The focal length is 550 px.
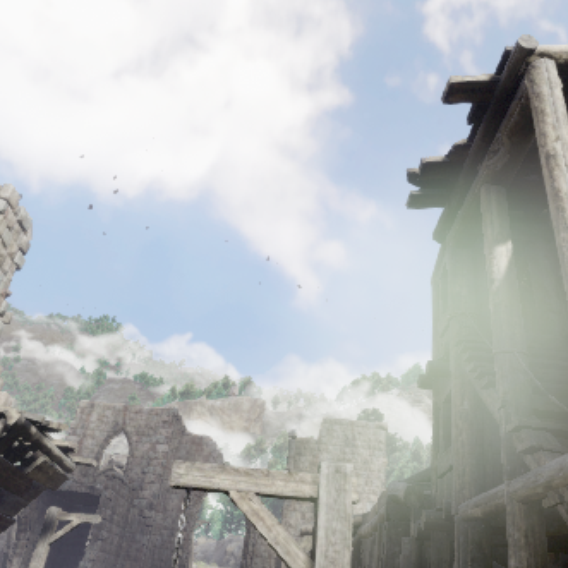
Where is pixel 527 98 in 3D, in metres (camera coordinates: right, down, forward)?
(3.49, -2.65, 7.31)

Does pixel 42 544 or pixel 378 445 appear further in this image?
pixel 378 445

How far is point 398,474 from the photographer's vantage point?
83201 mm

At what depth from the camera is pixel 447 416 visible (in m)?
11.1

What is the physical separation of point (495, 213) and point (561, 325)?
305 cm

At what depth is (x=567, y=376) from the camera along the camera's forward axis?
820cm

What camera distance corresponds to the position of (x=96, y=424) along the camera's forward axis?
116ft

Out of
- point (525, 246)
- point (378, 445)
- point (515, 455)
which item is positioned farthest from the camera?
point (378, 445)

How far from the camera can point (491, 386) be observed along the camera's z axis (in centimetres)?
805

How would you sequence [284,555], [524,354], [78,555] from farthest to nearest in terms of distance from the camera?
[78,555], [524,354], [284,555]

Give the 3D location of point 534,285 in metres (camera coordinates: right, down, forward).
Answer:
(5.07, -0.01, 10.80)

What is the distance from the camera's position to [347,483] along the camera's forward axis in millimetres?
4900

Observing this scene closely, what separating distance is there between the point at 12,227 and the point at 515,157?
1210 centimetres

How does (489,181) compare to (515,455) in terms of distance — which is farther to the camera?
(489,181)

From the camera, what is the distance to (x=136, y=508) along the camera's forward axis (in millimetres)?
33298

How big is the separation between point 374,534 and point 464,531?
977 cm

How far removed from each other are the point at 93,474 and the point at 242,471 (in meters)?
32.3

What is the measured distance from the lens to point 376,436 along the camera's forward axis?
3556 centimetres

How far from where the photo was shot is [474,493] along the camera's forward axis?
885 cm

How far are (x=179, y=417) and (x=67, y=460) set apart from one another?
70.3 ft

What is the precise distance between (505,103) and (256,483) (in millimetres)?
6591

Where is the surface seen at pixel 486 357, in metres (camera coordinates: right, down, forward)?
(3.35, 1.16, 9.01)

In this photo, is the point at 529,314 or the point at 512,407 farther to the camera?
the point at 529,314
